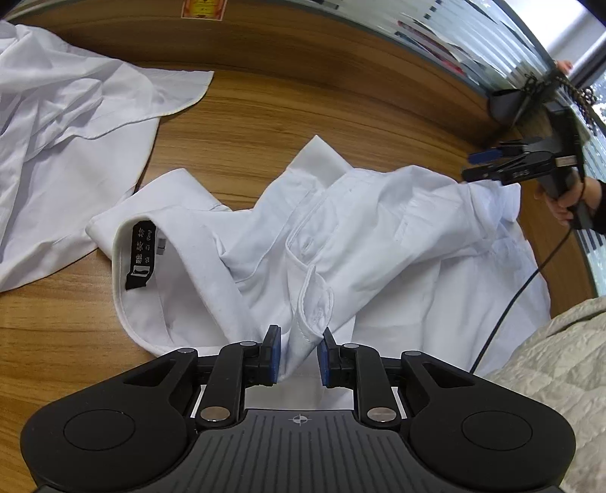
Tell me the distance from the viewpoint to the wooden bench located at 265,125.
0.331 m

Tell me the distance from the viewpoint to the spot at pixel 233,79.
0.346 m

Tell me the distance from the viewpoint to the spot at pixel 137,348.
0.172 m

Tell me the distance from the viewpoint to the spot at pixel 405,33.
0.322 m

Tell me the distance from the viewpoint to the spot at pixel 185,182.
0.227 m

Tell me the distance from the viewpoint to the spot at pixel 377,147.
0.400 m

